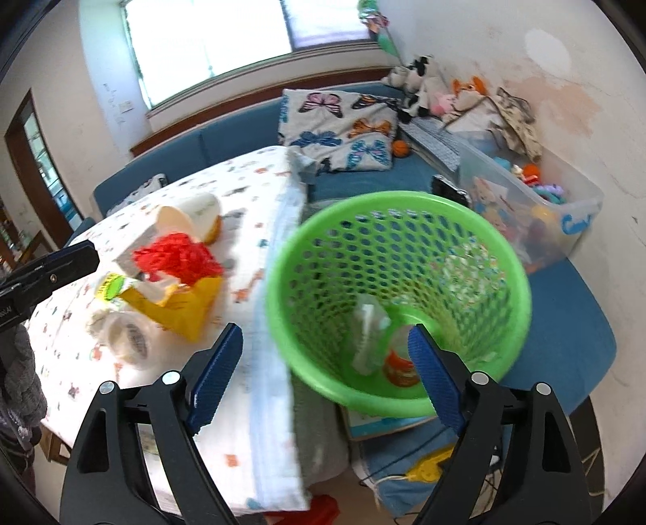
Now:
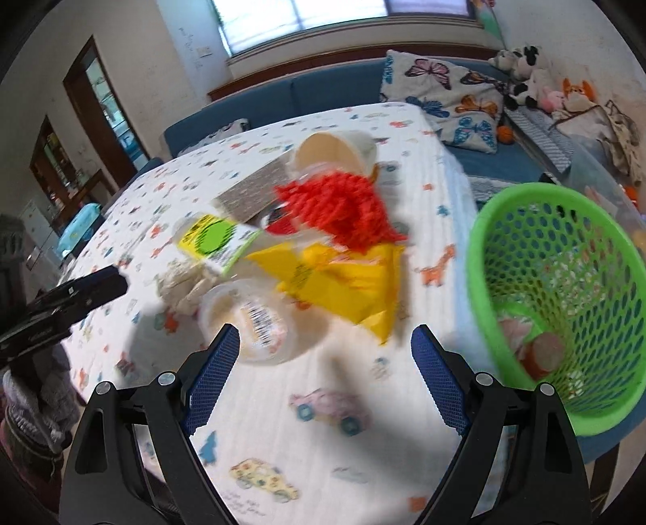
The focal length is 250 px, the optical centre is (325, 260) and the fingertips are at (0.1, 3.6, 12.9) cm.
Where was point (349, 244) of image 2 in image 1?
[184, 281]
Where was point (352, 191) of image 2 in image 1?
[175, 246]
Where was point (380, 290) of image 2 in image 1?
[187, 308]
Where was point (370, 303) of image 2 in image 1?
[183, 318]
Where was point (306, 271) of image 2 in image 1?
[143, 300]
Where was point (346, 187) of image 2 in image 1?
[171, 244]
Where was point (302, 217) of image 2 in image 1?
[145, 269]
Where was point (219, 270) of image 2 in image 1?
[115, 309]
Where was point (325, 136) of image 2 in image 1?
[167, 207]
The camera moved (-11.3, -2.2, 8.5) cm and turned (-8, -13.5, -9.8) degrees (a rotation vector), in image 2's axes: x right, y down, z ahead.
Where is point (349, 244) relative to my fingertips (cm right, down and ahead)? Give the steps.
Match in image 1: (184, 281)
Lens distortion: too large to triangulate
Depth: about 18.9 cm
Right of the camera = (x - centre x) * depth / focal length = (349 - 325) * 18.9 / 250 = 1.8 cm
Down from the camera = (y - centre y) * depth / focal length = (244 - 260) * 18.9 / 250 = -1.2 cm
Offset = (right, down, depth) - fingertips = (1.8, -1.2, 18.9) - (0.1, 3.6, 12.9) = (1.7, -4.8, 6.0) cm
Would the fingertips close on that exact spot? no
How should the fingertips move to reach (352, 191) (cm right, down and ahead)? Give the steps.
Match in image 1: (175, 246)
Lens distortion: too large to triangulate
Depth: about 16.9 cm
Right of the camera: about 1.9 cm
Down from the camera: about -4.8 cm
Offset = (right, down, depth) - fingertips = (1.9, -4.8, 16.9) - (0.1, 3.6, 12.9) = (1.8, -8.4, 4.0) cm
Would the fingertips close on that exact spot? no
